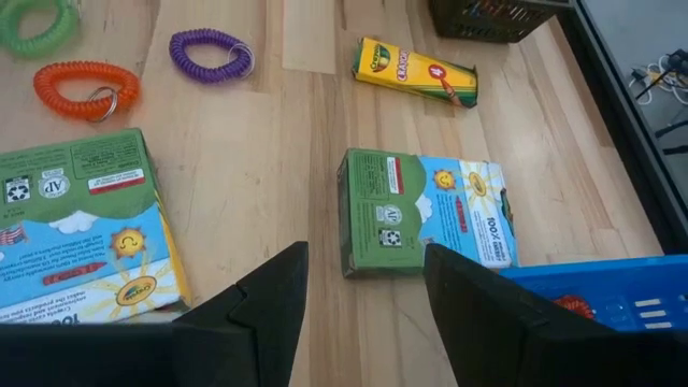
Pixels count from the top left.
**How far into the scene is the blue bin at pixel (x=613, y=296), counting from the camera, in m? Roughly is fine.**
around 0.22 m

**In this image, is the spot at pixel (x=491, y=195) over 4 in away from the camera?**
yes

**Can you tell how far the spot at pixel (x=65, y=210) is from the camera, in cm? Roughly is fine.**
around 16 cm

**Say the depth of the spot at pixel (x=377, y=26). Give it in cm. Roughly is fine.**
around 31 cm

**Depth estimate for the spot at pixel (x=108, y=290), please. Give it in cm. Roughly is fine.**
around 15 cm

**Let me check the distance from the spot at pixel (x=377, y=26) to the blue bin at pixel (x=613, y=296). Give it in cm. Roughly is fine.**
around 27 cm

